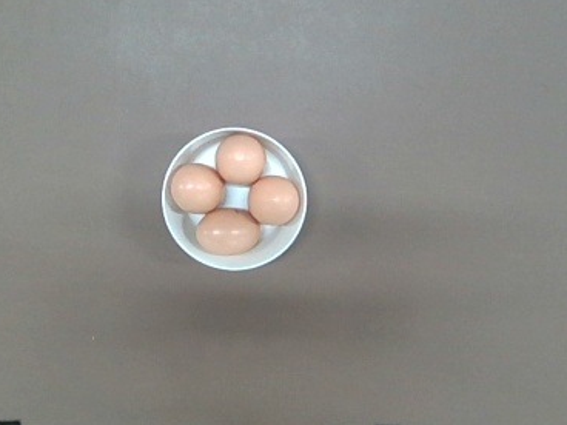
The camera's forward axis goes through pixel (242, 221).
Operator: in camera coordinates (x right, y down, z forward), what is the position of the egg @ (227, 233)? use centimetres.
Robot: [-1.3, 1.0, 49.4]
